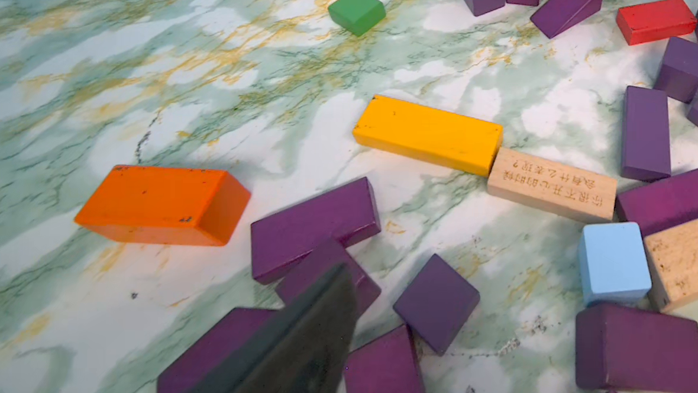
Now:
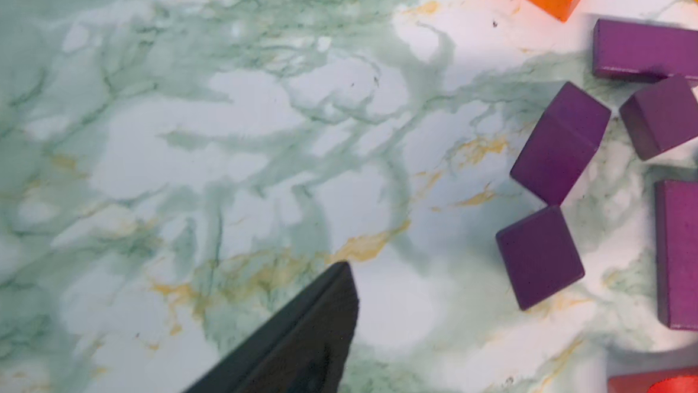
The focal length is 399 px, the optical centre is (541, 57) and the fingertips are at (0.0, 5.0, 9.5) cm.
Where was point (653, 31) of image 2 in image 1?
[315, 202]
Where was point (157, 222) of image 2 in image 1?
out of view
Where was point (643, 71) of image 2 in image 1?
[308, 250]
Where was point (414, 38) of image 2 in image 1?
[11, 377]
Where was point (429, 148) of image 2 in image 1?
out of view
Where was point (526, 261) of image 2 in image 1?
out of view
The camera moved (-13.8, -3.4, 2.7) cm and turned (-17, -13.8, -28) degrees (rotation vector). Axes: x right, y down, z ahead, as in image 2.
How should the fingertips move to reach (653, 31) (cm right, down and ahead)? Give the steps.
In image 1: (315, 202)
Lens distortion: small
Corrected for the turn = (315, 202) rotated by (17, 13.8, 28) degrees = (421, -11)
Parallax in x = 421 − 653 = -232 px
Pixels from centre = 421 − 541 = -120 px
Depth = (focal length × move right − pixels from centre × move ahead) ÷ parallax = (399 × (-13.8) − (-120) × 2.7) ÷ (-232) = (-5506.2 − (-324)) ÷ (-232) = -5182.2 ÷ (-232) = 22.3 cm
Right of the camera = (x − centre x) × depth ÷ focal length = (653 − 541) × 22.3 ÷ 399 = 6.3 cm
Down from the camera = (y − centre y) × depth ÷ focal length = (31 − 57) × 22.3 ÷ 399 = -1.5 cm
Offset = (right, down, depth) − fingertips = (6.3, -1.5, 22.3) − (0.0, 5.0, 9.5) = (6.3, -6.5, 12.8) cm
Is that point where the fingertips would close? no
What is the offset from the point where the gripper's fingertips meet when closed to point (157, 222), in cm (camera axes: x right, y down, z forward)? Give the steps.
In image 1: out of view, so can't triangulate
Depth ≈ 18.0 cm
Right of the camera ≈ -17.5 cm
Down from the camera ≈ 7.0 cm
Offset = (right, down, depth) − fingertips = (-17.5, 7.0, 18.0) − (0.0, 5.0, 9.5) = (-17.5, 2.0, 8.5) cm
Is that point where the fingertips would close? no
